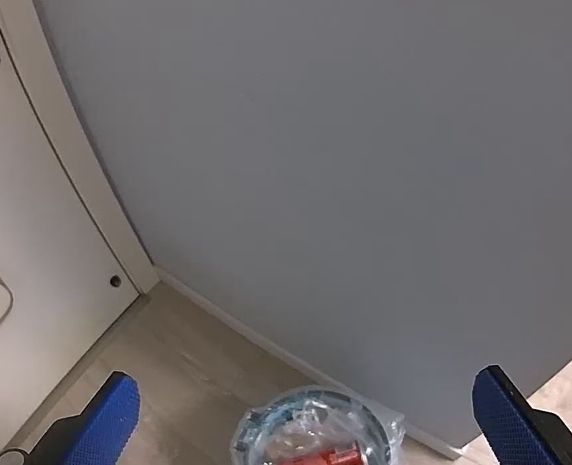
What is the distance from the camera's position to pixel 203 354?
1035 millimetres

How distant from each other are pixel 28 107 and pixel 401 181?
69.1cm

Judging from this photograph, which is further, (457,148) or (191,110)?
(191,110)

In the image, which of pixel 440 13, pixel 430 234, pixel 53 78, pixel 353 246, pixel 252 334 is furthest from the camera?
pixel 252 334

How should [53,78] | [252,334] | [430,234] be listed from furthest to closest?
[252,334], [53,78], [430,234]

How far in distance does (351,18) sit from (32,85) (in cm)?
64.1

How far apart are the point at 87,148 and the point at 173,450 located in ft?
2.374

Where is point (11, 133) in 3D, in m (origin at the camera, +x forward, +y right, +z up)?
(0.641, -0.525, 0.198)

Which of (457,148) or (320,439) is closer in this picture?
(457,148)

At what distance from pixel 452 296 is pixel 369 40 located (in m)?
0.298

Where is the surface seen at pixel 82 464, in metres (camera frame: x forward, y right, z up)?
(0.074, -0.047, -0.051)

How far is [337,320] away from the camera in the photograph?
2.192 ft

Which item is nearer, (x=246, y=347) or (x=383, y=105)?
(x=383, y=105)

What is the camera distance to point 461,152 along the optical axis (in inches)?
12.29

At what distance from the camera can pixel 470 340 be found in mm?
474

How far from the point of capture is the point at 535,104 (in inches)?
9.46

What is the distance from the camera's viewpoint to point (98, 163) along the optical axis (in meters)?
0.884

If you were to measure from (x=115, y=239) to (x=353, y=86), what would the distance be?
0.839 m

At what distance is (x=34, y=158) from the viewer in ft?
2.327

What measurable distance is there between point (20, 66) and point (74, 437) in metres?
0.765

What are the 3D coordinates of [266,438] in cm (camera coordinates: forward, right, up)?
(61.7, -3.6, -33.9)

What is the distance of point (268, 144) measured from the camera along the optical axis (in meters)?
0.468

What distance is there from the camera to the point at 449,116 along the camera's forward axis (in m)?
0.298
